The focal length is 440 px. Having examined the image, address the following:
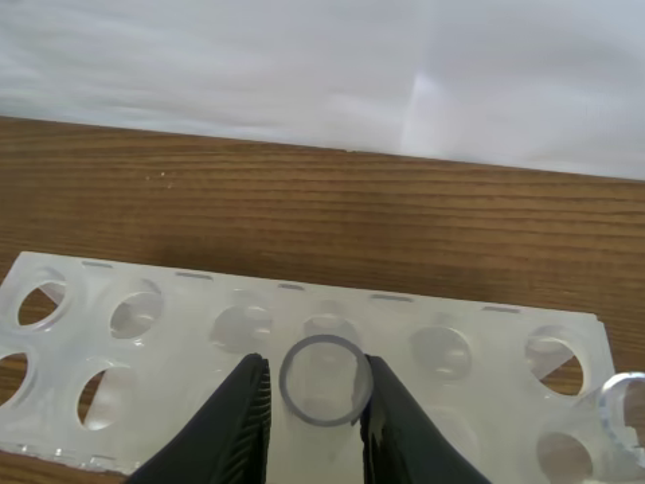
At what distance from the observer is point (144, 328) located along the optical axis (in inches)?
5.08

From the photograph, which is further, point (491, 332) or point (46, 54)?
point (46, 54)

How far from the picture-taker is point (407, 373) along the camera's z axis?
0.394 ft

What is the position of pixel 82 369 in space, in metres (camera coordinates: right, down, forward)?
(-0.068, 0.036, 0.123)

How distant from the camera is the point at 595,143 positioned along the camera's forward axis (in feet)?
0.821

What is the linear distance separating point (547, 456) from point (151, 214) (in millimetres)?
232

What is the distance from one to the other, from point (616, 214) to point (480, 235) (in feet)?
0.269

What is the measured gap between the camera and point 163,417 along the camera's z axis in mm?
116

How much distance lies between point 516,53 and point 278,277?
0.166m

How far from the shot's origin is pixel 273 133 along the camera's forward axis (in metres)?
0.284

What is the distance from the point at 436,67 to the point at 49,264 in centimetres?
20.0

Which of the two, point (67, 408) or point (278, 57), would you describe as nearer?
point (67, 408)

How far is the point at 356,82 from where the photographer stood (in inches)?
9.65

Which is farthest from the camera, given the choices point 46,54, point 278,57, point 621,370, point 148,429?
point 46,54

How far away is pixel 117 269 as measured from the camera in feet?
0.447

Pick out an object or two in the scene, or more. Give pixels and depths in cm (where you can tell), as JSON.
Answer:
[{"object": "tube", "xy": [286, 398]}, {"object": "rack", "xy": [187, 299], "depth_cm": 13.2}]

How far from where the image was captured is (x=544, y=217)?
253 mm

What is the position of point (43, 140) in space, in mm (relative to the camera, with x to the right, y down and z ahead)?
(-193, -70, 298)
